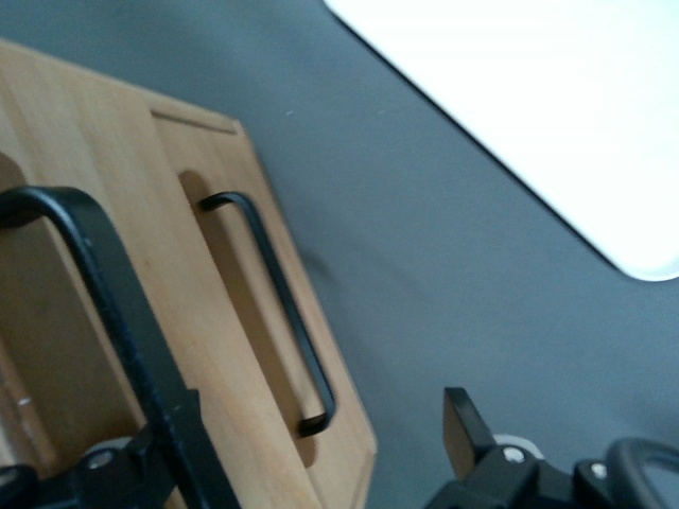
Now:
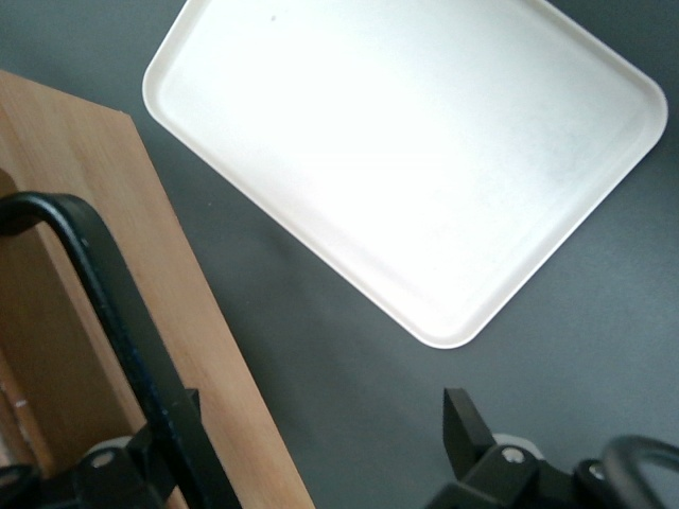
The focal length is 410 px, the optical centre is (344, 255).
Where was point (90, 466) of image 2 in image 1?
on the gripper
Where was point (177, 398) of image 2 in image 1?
on the gripper
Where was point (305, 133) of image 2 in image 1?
[510, 30]
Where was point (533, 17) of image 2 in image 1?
out of view
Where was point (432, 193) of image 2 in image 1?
[657, 104]
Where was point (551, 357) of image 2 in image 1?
out of view
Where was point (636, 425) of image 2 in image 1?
out of view
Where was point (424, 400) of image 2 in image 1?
[608, 339]
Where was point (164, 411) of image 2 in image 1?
on the gripper
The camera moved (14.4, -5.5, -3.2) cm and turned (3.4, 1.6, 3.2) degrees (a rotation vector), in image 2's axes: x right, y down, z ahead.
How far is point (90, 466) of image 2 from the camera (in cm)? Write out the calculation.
In image 1: it moves with the camera, so can't triangulate
Depth ≈ 9.6 cm
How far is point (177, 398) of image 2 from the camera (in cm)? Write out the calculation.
In image 1: it moves with the camera, so can't triangulate
Depth ≈ 11.0 cm
